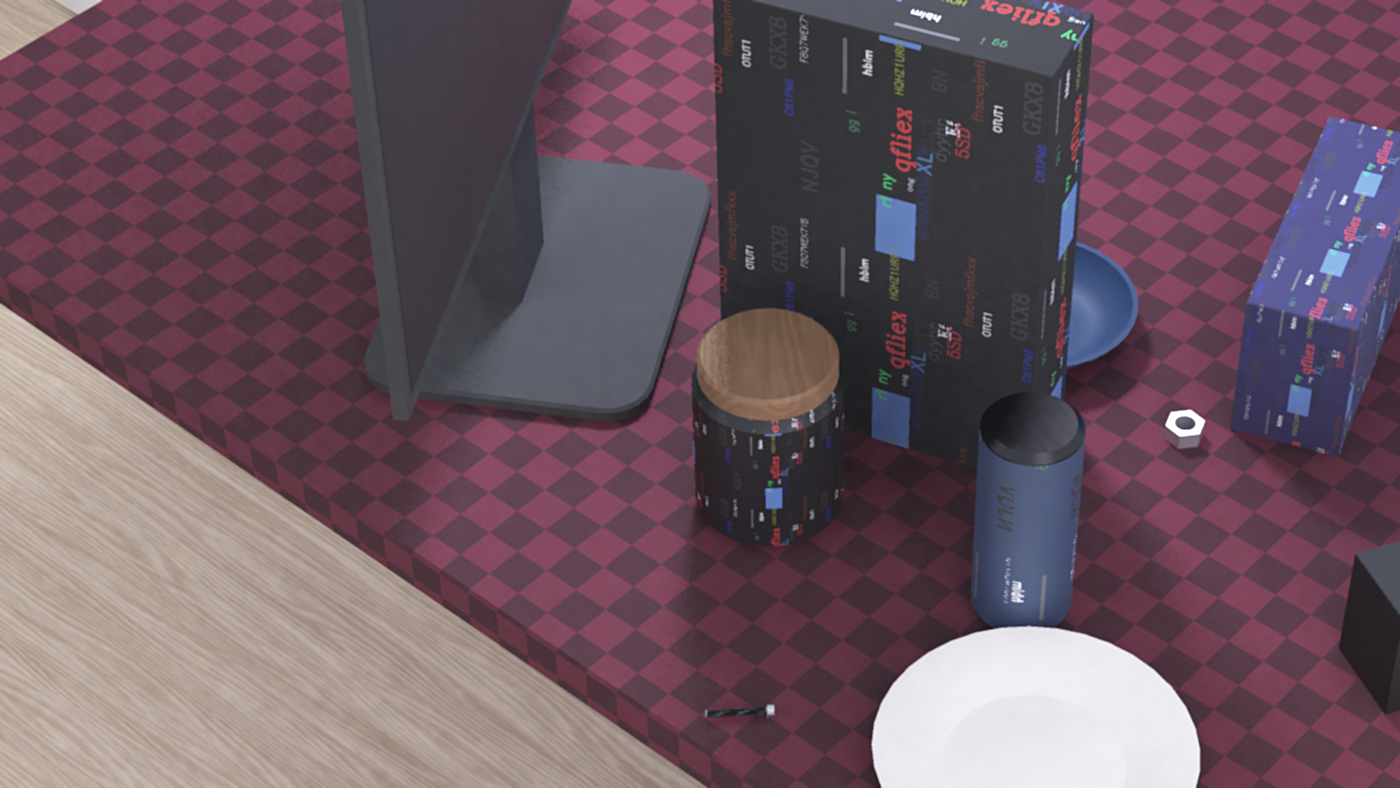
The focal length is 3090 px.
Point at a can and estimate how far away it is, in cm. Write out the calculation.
Position in the image: (1027, 510)
Edges: (975, 508), (1078, 513)
Span in pixels = sqrt((1078 - 975)^2 + (513 - 508)^2) = 103 px
Physical span ≈ 5.2 cm
Distance = focal length * physical span / span in pixels = 3090 * 5.2 / 103 = 156.0 cm
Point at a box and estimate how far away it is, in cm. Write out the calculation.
Position in the image: (907, 195)
Edges: (719, 234), (1076, 234)
Span in pixels = 1076 - 719 = 357 px
Physical span ≈ 19.5 cm
Distance = focal length * physical span / span in pixels = 3090 * 19.5 / 357 = 168.8 cm
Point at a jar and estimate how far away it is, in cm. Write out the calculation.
Position in the image: (768, 427)
Edges: (768, 309), (768, 545)
Span in pixels = 545 - 309 = 236 px
Physical span ≈ 12.8 cm
Distance = focal length * physical span / span in pixels = 3090 * 12.8 / 236 = 167.6 cm
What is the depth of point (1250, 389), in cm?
171.3
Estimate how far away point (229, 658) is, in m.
2.738
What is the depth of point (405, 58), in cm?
146.4
